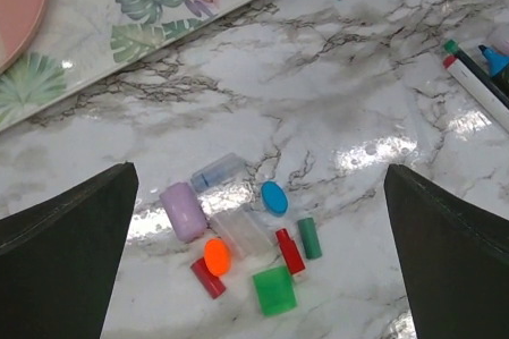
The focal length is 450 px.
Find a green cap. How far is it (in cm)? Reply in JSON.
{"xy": [272, 284], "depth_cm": 32.3}
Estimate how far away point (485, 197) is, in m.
0.357
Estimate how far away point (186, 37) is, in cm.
38.9
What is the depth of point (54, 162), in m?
0.355
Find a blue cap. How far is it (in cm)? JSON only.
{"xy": [499, 61], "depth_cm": 37.6}
